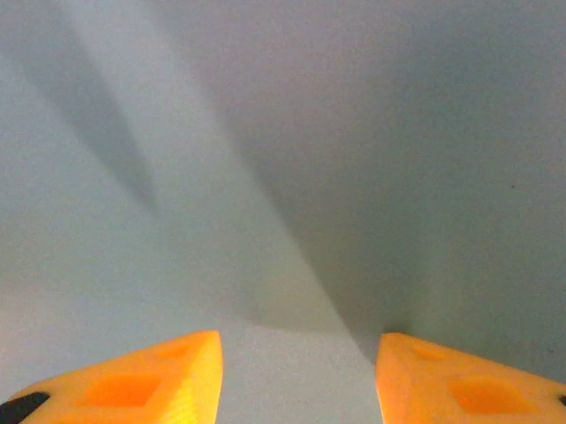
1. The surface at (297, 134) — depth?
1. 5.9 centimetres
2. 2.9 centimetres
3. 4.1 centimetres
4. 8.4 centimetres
4
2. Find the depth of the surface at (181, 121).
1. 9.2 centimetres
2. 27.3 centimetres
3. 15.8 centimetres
1
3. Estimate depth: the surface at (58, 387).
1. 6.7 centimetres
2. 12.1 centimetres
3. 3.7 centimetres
1
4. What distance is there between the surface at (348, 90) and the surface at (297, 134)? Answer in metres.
0.013 metres.
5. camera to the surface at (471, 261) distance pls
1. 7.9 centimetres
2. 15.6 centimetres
1
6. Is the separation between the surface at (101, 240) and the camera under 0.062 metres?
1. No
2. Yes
1
